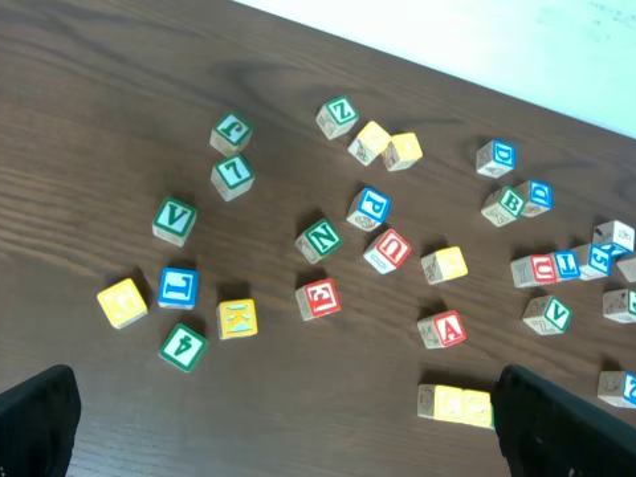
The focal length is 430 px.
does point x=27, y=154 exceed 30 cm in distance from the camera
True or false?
true

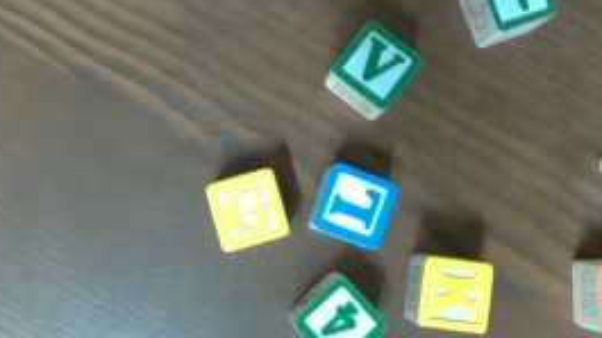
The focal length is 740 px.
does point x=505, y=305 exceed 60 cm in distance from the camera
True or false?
false

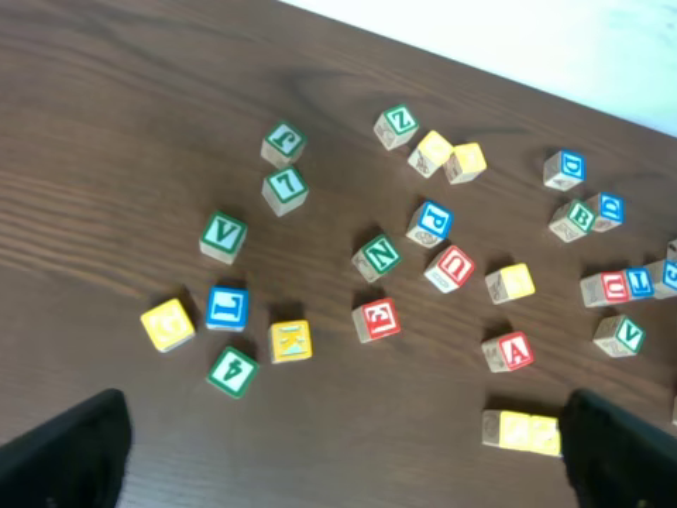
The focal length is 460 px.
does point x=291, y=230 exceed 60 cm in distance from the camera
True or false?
false

